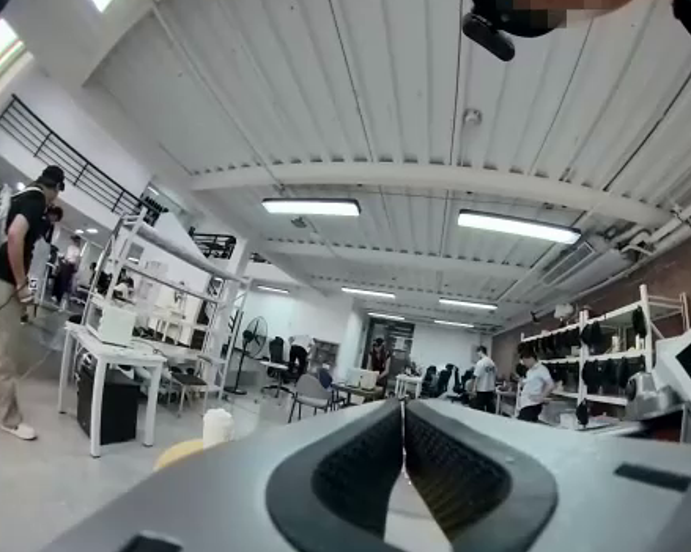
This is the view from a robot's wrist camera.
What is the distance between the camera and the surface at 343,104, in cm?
Somewhere near 167.5 centimeters.
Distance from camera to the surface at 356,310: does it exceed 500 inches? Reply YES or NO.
NO
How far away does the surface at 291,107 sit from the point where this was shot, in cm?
The surface at 291,107 sits about 182.0 centimeters away.
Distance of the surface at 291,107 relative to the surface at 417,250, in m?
Looks like 2.714 meters.
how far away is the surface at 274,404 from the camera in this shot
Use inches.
Estimated at 150.9 inches.
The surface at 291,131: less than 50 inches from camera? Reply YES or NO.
NO
